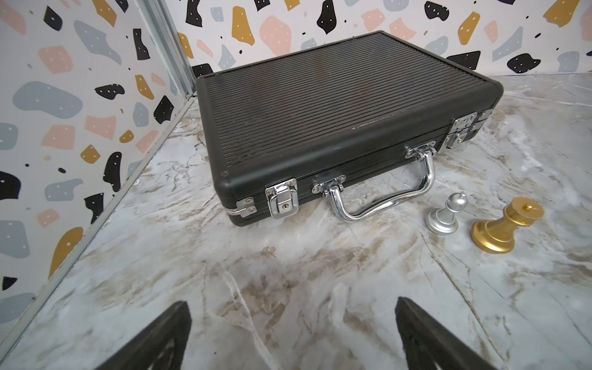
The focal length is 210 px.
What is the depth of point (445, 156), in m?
0.245
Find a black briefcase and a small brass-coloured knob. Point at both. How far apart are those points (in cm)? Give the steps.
Black briefcase: pixel (315, 118), depth: about 19.8 cm
Small brass-coloured knob: pixel (492, 233), depth: about 16.8 cm
Difference across the image: about 17.0 cm
Depth difference = 19.8 - 16.8 = 3.0 cm
Distance = sqrt(difference across the image^2 + depth difference^2) = sqrt(17.0^2 + 3.0^2) = 17.3 cm
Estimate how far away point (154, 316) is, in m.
0.167
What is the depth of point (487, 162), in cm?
23.5
